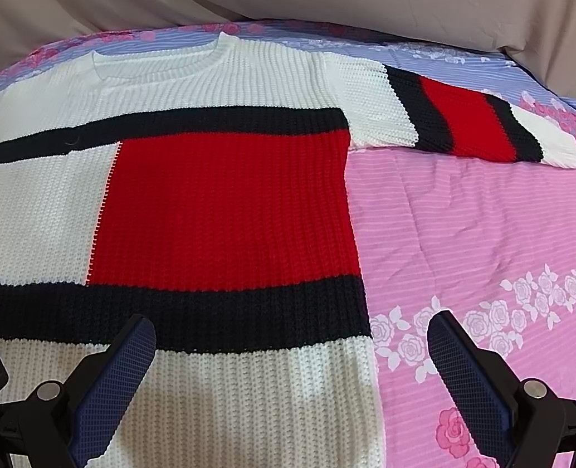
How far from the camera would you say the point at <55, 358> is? 19.7 centimetres.
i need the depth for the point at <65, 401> 6.4 centimetres.
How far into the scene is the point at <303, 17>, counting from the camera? 53.0 centimetres.
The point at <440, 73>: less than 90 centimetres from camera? Yes.
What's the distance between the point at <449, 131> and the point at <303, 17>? 33.8 centimetres.
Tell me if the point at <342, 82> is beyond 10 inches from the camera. Yes.
